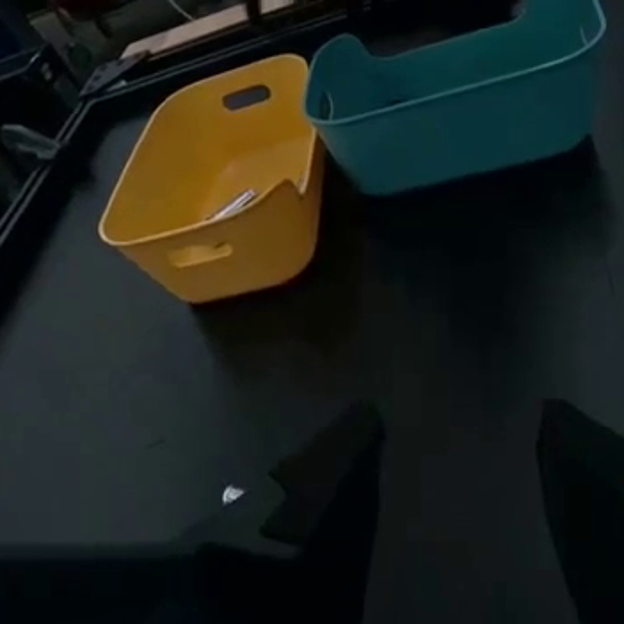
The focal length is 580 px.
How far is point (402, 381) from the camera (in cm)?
25.1
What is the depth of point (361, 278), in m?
0.300
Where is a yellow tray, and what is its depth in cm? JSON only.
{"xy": [228, 148], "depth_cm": 39.2}
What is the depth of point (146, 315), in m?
0.336
